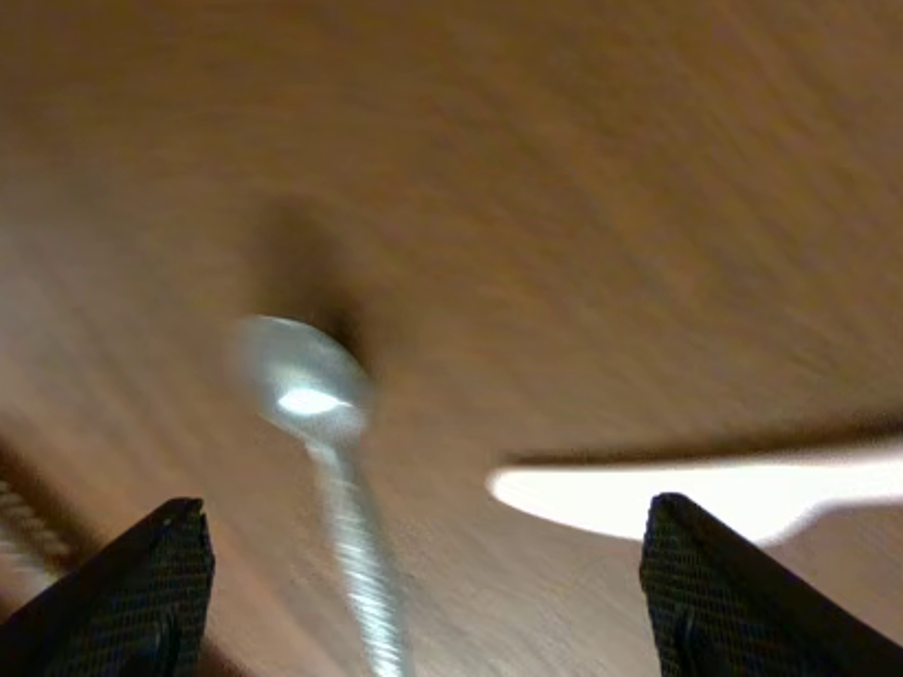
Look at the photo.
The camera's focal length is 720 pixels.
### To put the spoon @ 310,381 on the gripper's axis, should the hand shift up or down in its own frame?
It's down.

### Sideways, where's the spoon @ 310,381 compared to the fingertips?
Close to 3.1 cm to the left.

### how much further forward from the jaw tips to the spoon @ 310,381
8.1 cm or so.

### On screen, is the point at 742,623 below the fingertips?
Yes.

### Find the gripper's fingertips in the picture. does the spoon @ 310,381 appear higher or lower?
The spoon @ 310,381 is higher in the picture.

